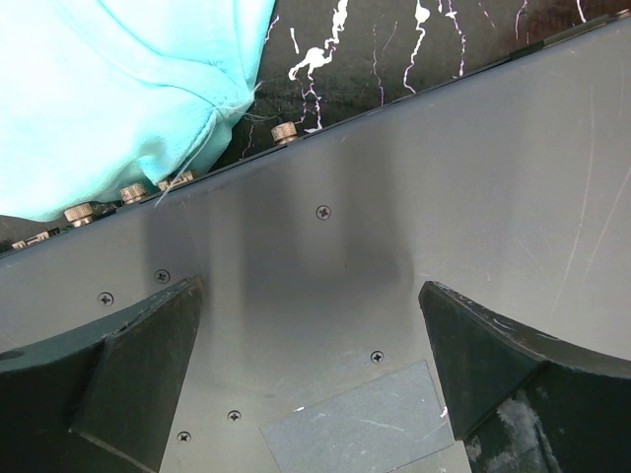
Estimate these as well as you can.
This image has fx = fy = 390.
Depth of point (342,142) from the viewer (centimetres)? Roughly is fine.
15 cm.
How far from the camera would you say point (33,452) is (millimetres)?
The depth is 63 mm.
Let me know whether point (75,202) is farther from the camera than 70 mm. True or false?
true
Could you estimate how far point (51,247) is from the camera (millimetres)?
Around 143 mm.
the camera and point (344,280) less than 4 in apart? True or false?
false
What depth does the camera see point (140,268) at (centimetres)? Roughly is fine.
The depth is 15 cm.
